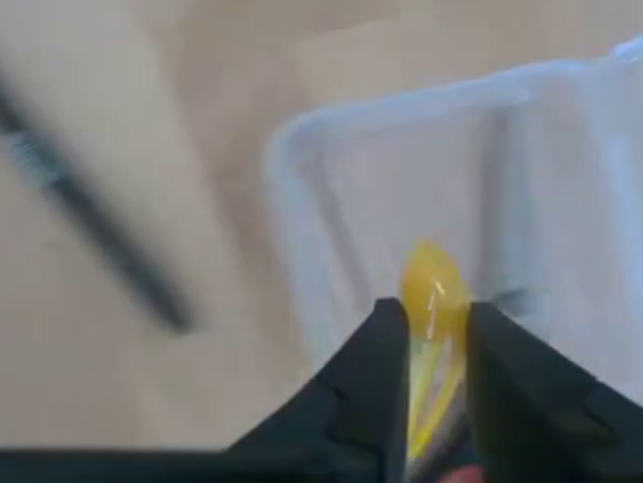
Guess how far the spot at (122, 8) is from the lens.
19.9 cm
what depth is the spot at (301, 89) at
21.3 cm
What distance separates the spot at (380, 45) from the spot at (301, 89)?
3.6 cm
